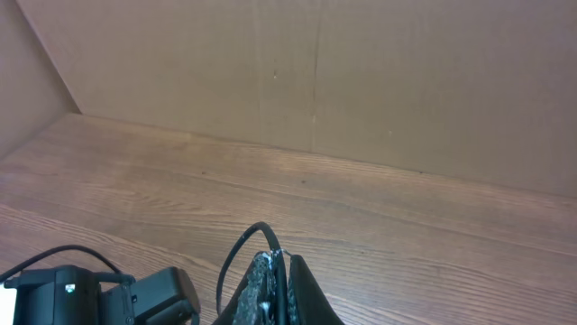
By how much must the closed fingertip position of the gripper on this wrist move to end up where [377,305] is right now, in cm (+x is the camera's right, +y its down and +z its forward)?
(16.7, 22.8, 43.6)

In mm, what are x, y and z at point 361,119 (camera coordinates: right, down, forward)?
(183, -101, 715)

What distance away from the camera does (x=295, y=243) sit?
2.061ft

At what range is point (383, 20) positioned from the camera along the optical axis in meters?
0.55

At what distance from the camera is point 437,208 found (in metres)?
0.68

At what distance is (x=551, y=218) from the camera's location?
0.64m

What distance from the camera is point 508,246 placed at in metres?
0.60

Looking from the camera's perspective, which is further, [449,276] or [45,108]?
[45,108]

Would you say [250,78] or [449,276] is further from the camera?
[250,78]

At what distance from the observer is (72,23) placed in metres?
0.77

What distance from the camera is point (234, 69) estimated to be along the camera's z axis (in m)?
0.72

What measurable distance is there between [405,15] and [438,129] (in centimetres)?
27.1

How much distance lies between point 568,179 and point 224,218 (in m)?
0.79

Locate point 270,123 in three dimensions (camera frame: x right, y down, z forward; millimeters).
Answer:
(-44, -104, 807)

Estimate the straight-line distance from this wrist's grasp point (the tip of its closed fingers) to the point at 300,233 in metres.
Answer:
0.57

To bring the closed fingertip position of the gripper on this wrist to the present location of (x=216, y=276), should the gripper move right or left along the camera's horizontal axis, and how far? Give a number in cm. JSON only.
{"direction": "left", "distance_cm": 13.8}

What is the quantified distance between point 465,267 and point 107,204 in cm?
82.3

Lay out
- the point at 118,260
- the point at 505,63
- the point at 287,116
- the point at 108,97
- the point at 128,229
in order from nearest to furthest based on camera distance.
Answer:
the point at 505,63 < the point at 118,260 < the point at 128,229 < the point at 287,116 < the point at 108,97

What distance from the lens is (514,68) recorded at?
0.54 m

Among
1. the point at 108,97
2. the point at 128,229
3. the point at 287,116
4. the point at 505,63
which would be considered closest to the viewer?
the point at 505,63

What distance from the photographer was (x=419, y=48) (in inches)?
22.34

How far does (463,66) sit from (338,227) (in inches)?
16.27

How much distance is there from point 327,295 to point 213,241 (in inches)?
10.50

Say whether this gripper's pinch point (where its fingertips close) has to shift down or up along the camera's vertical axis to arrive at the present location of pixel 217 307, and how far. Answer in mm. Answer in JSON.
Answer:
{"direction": "down", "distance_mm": 236}

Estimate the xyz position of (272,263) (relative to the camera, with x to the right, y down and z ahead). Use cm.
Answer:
(-0.4, 2.9, 8.3)

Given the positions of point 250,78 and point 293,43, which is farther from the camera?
point 250,78

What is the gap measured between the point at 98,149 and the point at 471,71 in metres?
1.00
